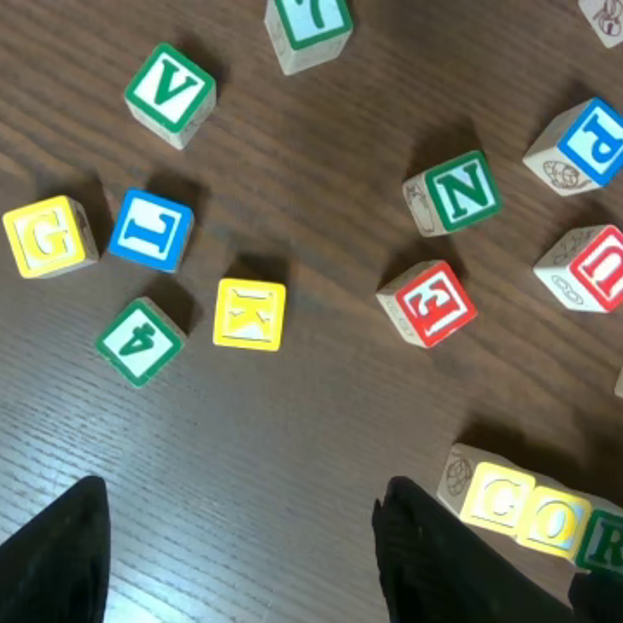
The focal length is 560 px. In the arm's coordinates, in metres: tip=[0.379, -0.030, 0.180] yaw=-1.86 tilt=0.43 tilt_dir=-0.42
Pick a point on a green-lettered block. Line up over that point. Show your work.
Green-lettered block: pixel (141, 343)
Going straight down, the gripper lands at: (214, 367)
Gap right in the image ≈ -0.034 m
Gap up in the image ≈ 0.015 m
Image right, in the arm's axes = (cos(yaw), sin(yaw)) = (cos(-1.86), sin(-1.86)) = (-0.285, -0.958)
Image up, in the arm's axes = (-sin(yaw), cos(yaw)) = (0.958, -0.285)
Move = gap right * image right + gap up * image up = -0.034 * (-0.285, -0.958) + 0.015 * (0.958, -0.285) = (0.024, 0.028) m
Goal = tip + move = (0.379, -0.030) + (0.024, 0.028) = (0.403, -0.002) m
Length of the move = sqrt(0.024^2 + 0.028^2) = 0.037 m
Lined up already (within 0.02 m)? 0.037 >= 0.02, so no
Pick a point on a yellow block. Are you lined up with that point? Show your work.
Yellow block: pixel (248, 300)
Going straight down, the gripper lands at: (214, 367)
Gap right in the image ≈ 0.014 m
Gap up in the image ≈ 0.034 m
Image right, in the arm's axes = (cos(yaw), sin(yaw)) = (cos(-1.86), sin(-1.86)) = (-0.285, -0.958)
Image up, in the arm's axes = (-sin(yaw), cos(yaw)) = (0.958, -0.285)
Move = gap right * image right + gap up * image up = 0.014 * (-0.285, -0.958) + 0.034 * (0.958, -0.285) = (0.029, -0.023) m
Goal = tip + move = (0.379, -0.030) + (0.029, -0.023) = (0.408, -0.053) m
Length of the move = sqrt(0.029^2 + (-0.023)^2) = 0.037 m
Lined up (within 0.02 m)? 0.037 >= 0.02, so no
